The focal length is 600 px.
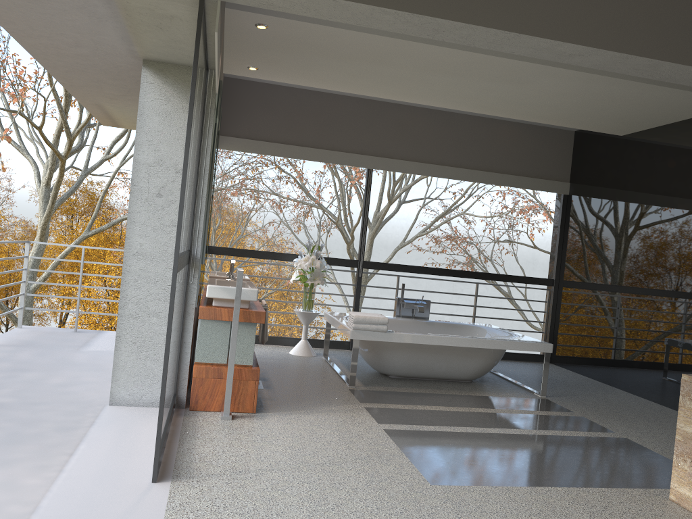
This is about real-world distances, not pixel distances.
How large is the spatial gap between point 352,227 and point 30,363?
1530 centimetres

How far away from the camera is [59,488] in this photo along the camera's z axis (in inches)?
105

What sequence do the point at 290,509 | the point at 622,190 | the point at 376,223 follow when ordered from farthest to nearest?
the point at 376,223, the point at 622,190, the point at 290,509

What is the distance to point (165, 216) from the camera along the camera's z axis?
403 cm

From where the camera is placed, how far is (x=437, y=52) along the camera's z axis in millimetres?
4647

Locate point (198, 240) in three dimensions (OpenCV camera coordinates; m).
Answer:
(-1.00, -0.09, 4.08)

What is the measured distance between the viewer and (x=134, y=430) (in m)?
3.55

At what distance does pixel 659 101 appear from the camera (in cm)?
533

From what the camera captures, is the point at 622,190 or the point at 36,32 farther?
the point at 622,190

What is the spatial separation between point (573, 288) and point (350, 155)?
3.20m

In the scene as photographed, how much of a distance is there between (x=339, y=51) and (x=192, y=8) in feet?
6.68

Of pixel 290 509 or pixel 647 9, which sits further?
pixel 647 9

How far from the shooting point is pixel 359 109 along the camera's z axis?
23.3ft

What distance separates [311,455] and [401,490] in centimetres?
62

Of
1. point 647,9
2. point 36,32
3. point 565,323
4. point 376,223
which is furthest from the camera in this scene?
point 376,223

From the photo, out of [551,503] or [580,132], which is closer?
[551,503]

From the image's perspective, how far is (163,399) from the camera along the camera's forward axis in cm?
283

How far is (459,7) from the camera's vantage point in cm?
283

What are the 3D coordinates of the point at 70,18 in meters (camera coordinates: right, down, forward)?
(-1.53, -1.30, 3.33)

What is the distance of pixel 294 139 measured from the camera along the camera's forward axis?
22.8 feet

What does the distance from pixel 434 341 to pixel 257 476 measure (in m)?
2.67

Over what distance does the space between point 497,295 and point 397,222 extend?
1.99m

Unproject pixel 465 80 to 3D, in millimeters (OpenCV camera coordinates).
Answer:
(1051, -1529, 5282)
